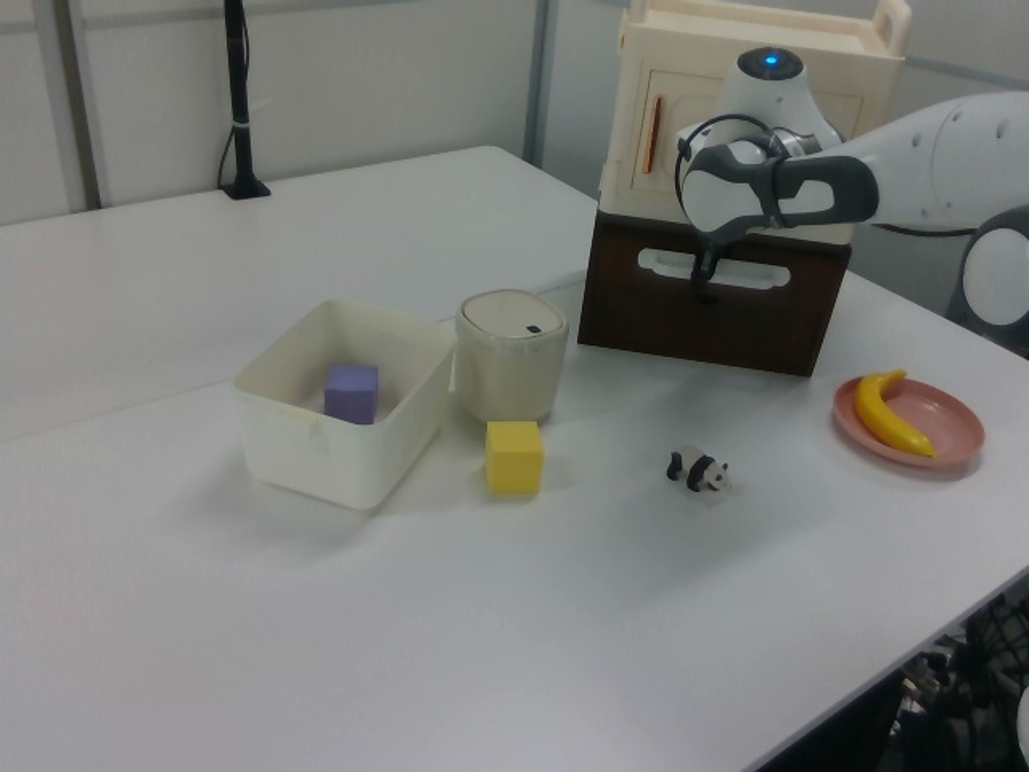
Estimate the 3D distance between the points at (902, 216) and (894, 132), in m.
0.071
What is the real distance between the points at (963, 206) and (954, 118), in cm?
7.2
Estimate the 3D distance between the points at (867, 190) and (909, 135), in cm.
5.4
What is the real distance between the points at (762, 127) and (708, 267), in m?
0.217
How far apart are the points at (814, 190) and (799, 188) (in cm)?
1.7
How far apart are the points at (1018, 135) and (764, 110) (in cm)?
34.1
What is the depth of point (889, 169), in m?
0.829
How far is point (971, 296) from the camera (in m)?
0.704
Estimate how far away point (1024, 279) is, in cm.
65.8
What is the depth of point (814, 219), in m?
0.897
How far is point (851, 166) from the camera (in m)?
0.846
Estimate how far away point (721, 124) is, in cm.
107.9
